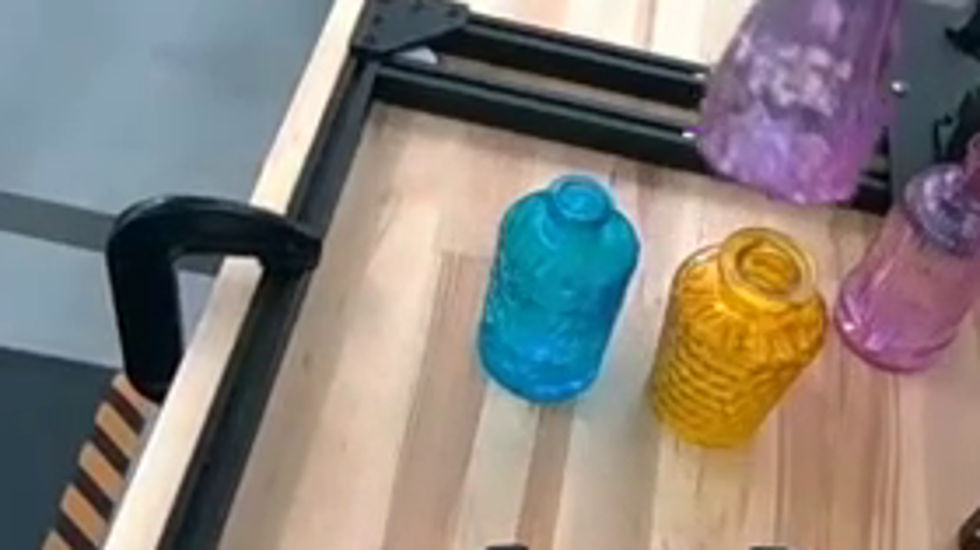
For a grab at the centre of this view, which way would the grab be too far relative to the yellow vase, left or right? left
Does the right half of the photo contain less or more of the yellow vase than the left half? more
